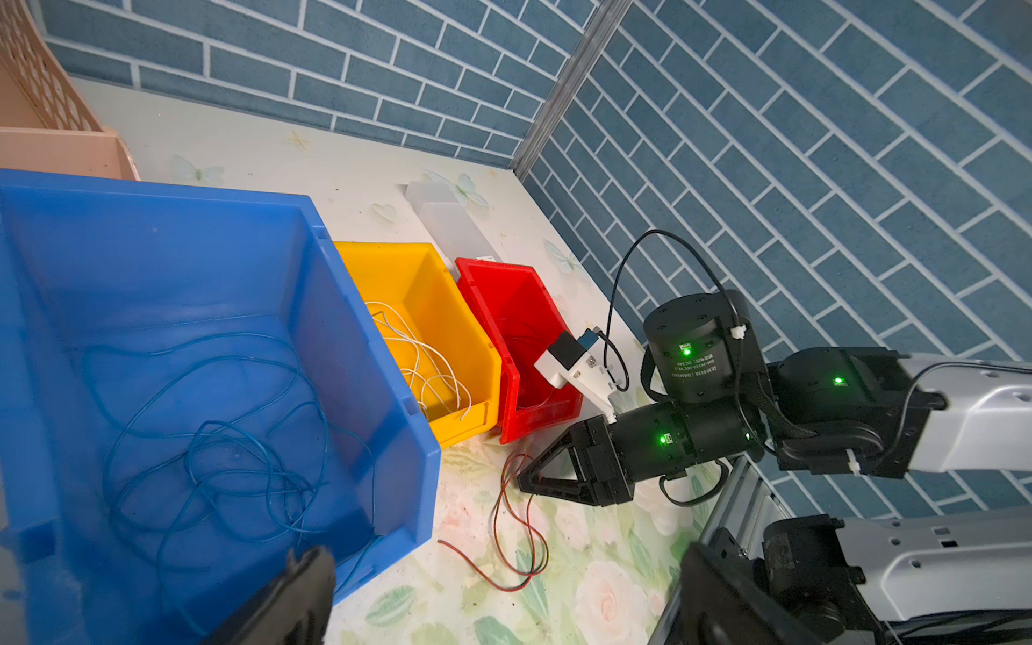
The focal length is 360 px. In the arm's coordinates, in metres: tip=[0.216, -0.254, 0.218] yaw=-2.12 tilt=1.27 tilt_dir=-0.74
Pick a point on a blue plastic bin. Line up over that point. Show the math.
Blue plastic bin: at (346, 312)
Where the gripper would land: (327, 636)
Error right in the image ≈ -0.058 m (as if seen from straight overhead; perspective puts the point's pixel right of the landing spot)
Error up in the image ≈ 0.148 m
Image right, in the arm's axes = (cos(yaw), sin(yaw)) = (cos(-2.12), sin(-2.12)) = (-0.522, -0.853)
Image up, in the arm's axes = (-sin(yaw), cos(yaw)) = (0.853, -0.522)
Move = error right · image right + error up · image up = -0.058 · (-0.522, -0.853) + 0.148 · (0.853, -0.522) = (0.157, -0.028) m
Target = tip + move = (0.216, -0.254) + (0.157, -0.028) = (0.373, -0.282) m
Distance to move = √(0.157² + (-0.028)²) = 0.159 m
Lined up already (within 0.02 m)? 0.159 ≥ 0.02, so no
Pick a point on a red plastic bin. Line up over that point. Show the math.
Red plastic bin: at (525, 312)
Where the gripper would land: (327, 636)
Error right in the image ≈ 0.128 m
Error up in the image ≈ 0.305 m
Image right, in the arm's axes = (cos(yaw), sin(yaw)) = (cos(-2.12), sin(-2.12)) = (-0.522, -0.853)
Image up, in the arm's axes = (-sin(yaw), cos(yaw)) = (0.853, -0.522)
Move = error right · image right + error up · image up = 0.128 · (-0.522, -0.853) + 0.305 · (0.853, -0.522) = (0.193, -0.268) m
Target = tip + move = (0.216, -0.254) + (0.193, -0.268) = (0.409, -0.522) m
Distance to move = √(0.193² + (-0.268)²) = 0.330 m
Lined up already (within 0.02 m)? 0.330 ≥ 0.02, so no
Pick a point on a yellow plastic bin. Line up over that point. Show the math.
Yellow plastic bin: at (430, 291)
Where the gripper would land: (327, 636)
Error right in the image ≈ 0.006 m
Error up in the image ≈ 0.259 m
Image right, in the arm's axes = (cos(yaw), sin(yaw)) = (cos(-2.12), sin(-2.12)) = (-0.522, -0.853)
Image up, in the arm's axes = (-sin(yaw), cos(yaw)) = (0.853, -0.522)
Move = error right · image right + error up · image up = 0.006 · (-0.522, -0.853) + 0.259 · (0.853, -0.522) = (0.218, -0.140) m
Target = tip + move = (0.216, -0.254) + (0.218, -0.140) = (0.434, -0.394) m
Distance to move = √(0.218² + (-0.140)²) = 0.259 m
Lined up already (within 0.02 m)? 0.259 ≥ 0.02, so no
